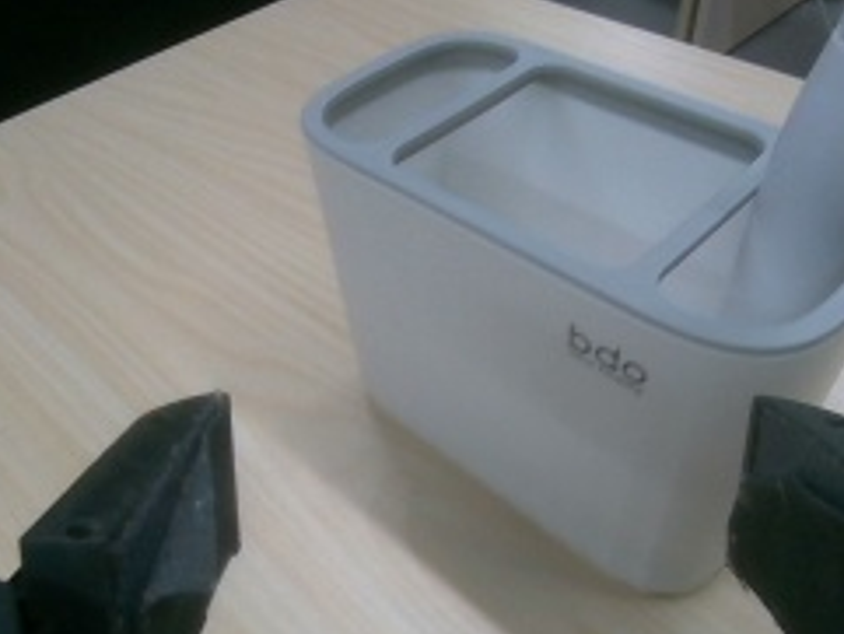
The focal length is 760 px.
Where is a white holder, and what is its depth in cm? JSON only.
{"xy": [551, 341], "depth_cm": 17.8}
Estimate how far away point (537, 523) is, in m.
0.245
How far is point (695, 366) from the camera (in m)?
0.150
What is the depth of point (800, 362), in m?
0.146
